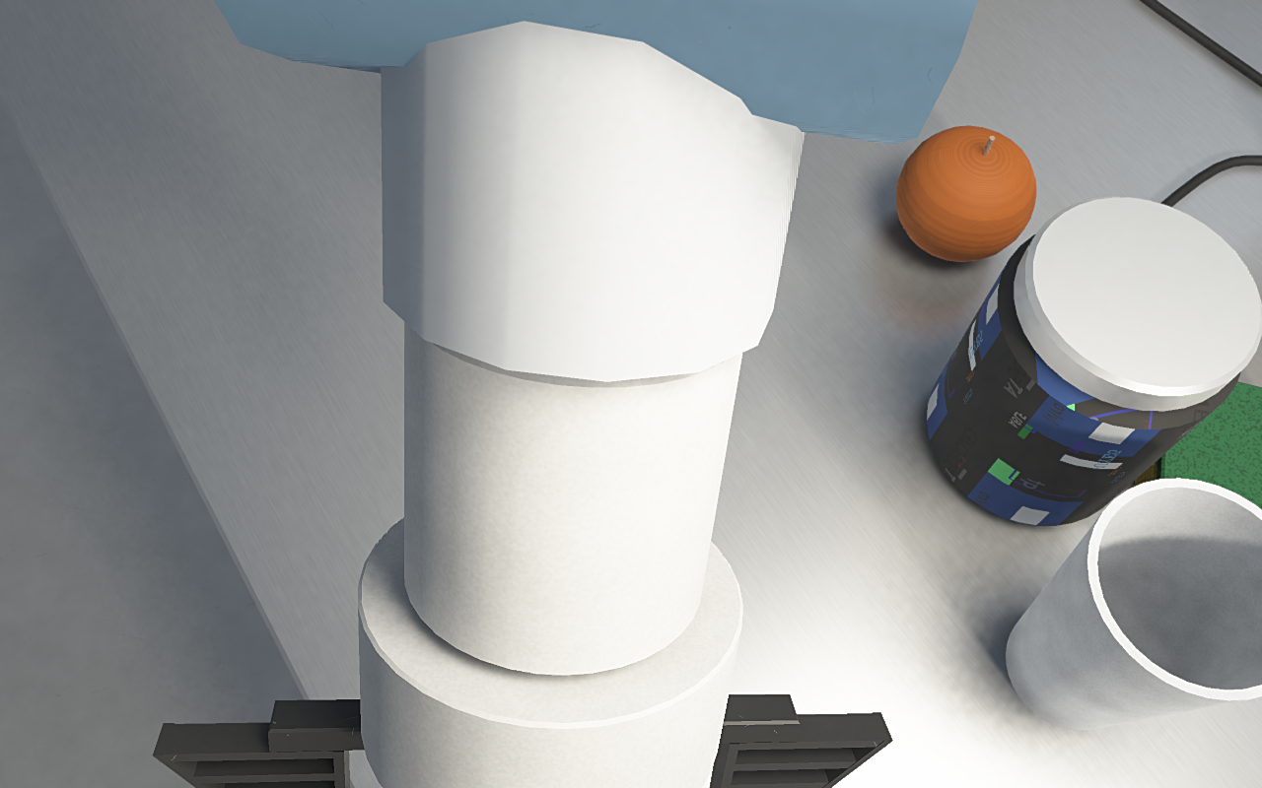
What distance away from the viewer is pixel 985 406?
1.324ft

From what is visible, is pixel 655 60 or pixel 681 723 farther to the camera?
pixel 681 723

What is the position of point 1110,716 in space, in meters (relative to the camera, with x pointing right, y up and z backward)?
(0.164, -0.110, -0.371)

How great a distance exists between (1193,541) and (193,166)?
1.497 feet

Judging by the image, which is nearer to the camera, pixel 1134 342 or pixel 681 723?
pixel 681 723

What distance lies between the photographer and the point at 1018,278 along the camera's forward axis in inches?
14.74

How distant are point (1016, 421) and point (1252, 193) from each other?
0.245m

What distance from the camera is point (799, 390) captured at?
1.560 ft

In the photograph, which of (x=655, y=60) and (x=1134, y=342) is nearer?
(x=655, y=60)

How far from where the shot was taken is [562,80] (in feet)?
0.416

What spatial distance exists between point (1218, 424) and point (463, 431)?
388 millimetres

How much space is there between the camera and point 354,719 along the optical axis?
0.685 feet

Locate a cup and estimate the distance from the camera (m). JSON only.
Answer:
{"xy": [1159, 600], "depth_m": 0.394}

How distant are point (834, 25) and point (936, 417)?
353mm

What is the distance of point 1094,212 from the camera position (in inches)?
14.90

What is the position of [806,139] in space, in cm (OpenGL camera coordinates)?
(8.8, 12.7, -54.1)

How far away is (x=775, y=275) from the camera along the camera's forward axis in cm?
16.3

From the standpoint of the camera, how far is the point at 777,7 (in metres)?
0.116
